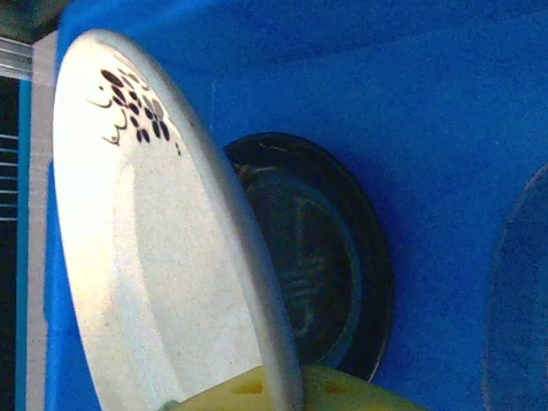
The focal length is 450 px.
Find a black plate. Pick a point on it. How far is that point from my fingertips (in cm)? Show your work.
Where the fingertips would meet: pixel (295, 390), depth ≈ 9.3 cm
Black plate: pixel (322, 254), depth ≈ 20.6 cm
Ahead = object depth − fingertip depth = 20.6 − 9.3 = 11.3 cm
Right of the fingertips ≈ 1.4 cm
Down from the fingertips ≈ -2.1 cm
Total distance = √(ahead² + right² + down²) = √(11.3² + 1.4² + (-2.1)²) = 11.6 cm
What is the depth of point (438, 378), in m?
0.186
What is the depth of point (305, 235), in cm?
21.2
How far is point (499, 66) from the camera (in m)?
0.168
